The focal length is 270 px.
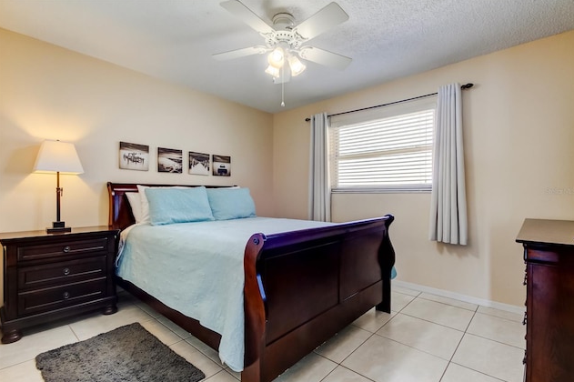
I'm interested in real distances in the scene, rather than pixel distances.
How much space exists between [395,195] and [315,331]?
2135mm

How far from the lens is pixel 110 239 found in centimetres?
253

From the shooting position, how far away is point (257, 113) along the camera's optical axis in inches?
177

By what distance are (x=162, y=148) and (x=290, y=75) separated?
1906mm

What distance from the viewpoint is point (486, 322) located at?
2.39 m

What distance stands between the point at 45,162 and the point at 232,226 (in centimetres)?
164

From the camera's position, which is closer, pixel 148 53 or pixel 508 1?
pixel 508 1

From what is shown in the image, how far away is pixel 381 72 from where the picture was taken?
3.13 metres

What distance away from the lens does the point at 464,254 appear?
113 inches

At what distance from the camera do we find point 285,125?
460cm

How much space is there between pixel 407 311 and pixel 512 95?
230 centimetres

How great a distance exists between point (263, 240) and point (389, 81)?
9.62 ft

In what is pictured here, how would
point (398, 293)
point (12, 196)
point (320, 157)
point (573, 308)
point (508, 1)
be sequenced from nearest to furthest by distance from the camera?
point (573, 308) → point (508, 1) → point (12, 196) → point (398, 293) → point (320, 157)

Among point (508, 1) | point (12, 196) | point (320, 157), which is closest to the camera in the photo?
point (508, 1)

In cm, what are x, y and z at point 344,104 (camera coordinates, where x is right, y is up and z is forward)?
(81, 122, 384)

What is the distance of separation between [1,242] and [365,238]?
278 centimetres

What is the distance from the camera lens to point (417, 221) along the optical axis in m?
3.19

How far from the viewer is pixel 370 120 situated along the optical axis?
11.8 ft

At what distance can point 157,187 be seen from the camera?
2.99 meters

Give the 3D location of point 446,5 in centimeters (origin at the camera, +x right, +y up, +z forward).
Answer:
(117, 137, 202)

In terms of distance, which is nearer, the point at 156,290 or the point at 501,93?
the point at 156,290

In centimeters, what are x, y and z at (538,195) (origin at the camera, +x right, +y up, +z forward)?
(227, -4, 246)

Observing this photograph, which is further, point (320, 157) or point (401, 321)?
point (320, 157)
